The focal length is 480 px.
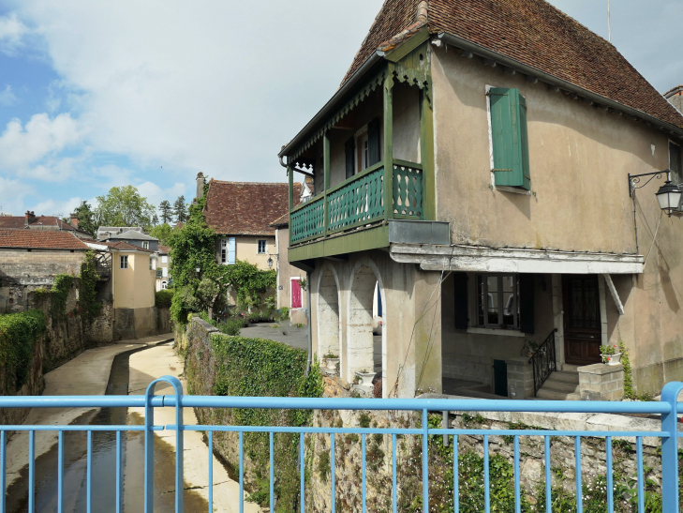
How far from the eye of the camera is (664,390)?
2.63 metres

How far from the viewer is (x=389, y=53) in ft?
22.5

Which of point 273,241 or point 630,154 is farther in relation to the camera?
point 273,241

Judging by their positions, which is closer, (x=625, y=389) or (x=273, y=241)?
(x=625, y=389)

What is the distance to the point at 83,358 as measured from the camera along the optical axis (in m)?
29.8

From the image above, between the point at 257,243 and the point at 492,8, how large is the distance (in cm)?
2155

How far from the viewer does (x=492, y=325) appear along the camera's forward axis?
11878 mm

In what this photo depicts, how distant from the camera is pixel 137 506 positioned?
12.2m

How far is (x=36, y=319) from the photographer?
21.2m

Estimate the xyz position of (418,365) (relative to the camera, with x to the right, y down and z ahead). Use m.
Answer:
(1.14, 1.61, 7.15)

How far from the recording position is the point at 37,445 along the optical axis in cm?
1568

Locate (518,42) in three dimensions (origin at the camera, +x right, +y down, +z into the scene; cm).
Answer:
(335, -405, 914)

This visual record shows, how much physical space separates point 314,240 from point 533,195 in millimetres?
4400

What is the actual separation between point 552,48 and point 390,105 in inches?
201

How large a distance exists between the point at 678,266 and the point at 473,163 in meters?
7.22

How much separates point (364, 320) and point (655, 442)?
5295mm

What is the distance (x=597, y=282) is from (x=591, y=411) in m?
9.12

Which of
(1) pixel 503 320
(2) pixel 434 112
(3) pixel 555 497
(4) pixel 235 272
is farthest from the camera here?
(4) pixel 235 272

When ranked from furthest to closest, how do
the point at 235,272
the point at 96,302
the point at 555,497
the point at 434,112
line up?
the point at 96,302 > the point at 235,272 > the point at 434,112 > the point at 555,497

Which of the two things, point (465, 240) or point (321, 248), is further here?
point (321, 248)

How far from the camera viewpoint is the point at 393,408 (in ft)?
9.27

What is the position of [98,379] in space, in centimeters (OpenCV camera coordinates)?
(-1214, 614, 2413)

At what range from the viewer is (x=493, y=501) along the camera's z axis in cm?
603
